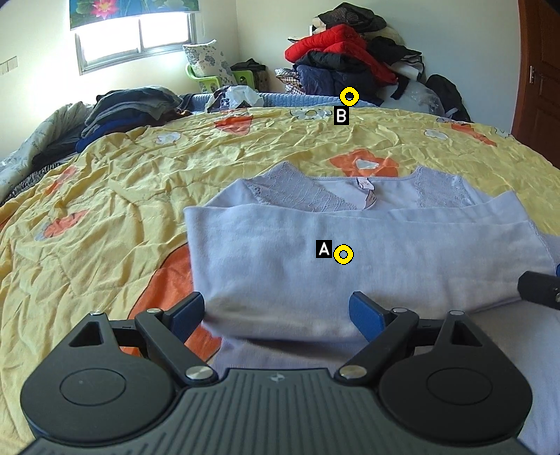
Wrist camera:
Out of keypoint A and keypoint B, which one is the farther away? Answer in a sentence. Keypoint B is further.
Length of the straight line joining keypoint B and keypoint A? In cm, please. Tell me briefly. Estimated: 140.1 cm.
